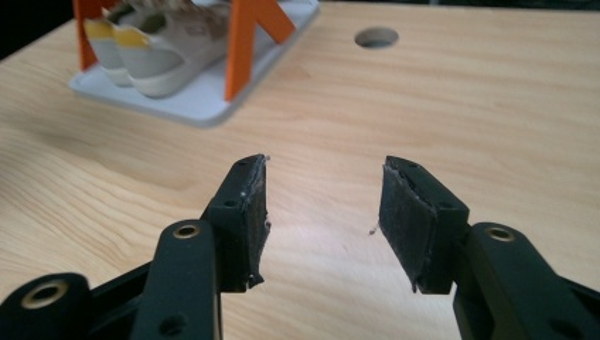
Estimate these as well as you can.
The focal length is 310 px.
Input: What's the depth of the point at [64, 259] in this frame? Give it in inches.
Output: 8.9 inches.
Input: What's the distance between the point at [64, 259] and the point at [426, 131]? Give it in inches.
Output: 11.6 inches.
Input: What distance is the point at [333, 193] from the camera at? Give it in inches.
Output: 8.9 inches.
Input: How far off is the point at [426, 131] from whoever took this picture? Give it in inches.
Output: 9.8 inches.
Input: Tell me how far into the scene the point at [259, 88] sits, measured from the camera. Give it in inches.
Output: 12.8 inches.
